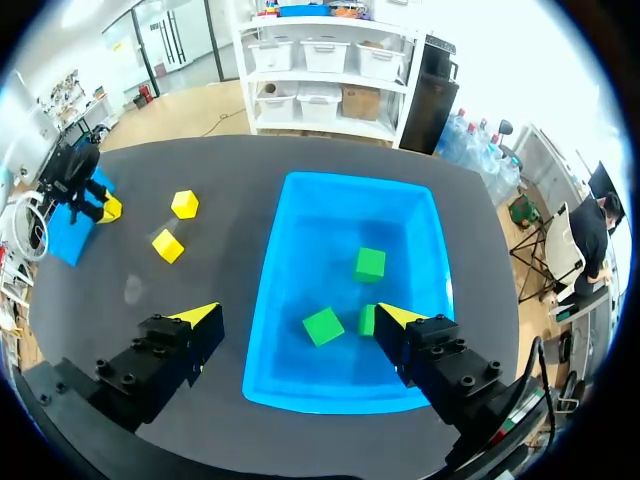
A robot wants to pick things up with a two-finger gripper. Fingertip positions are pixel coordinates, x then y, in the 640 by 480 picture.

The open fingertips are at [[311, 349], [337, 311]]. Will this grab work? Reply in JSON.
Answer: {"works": true}

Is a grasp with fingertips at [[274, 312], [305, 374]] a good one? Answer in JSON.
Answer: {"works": false, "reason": "misses"}

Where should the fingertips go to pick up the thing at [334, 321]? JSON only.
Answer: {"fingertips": [[299, 339], [344, 316]]}

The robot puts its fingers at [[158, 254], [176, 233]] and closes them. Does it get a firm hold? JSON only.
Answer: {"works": true}

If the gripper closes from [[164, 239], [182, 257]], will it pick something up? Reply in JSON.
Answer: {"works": true}

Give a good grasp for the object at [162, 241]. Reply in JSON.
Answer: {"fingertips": [[155, 263], [186, 232]]}

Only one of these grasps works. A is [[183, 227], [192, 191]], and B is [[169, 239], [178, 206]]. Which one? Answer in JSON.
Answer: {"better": "A", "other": "finger_hits_object"}

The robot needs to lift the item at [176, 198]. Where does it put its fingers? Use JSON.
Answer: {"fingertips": [[173, 220], [202, 197]]}

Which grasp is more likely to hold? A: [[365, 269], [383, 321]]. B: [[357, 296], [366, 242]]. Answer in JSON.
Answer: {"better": "B", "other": "finger_hits_object"}

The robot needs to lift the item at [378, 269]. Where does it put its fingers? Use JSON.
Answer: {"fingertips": [[344, 264], [387, 273]]}

